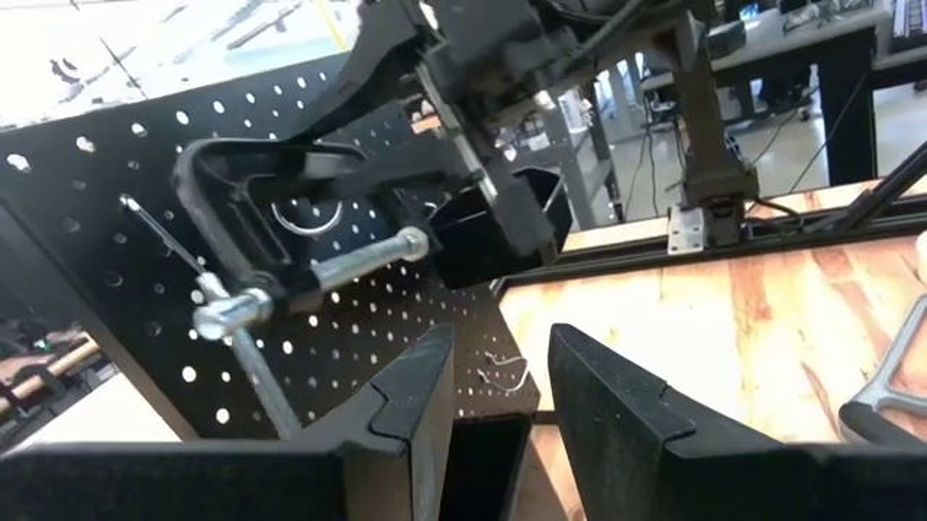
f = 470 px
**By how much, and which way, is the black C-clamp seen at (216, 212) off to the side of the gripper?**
9.6 cm to the left

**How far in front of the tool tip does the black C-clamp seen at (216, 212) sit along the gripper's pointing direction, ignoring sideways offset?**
Roughly 5.9 cm

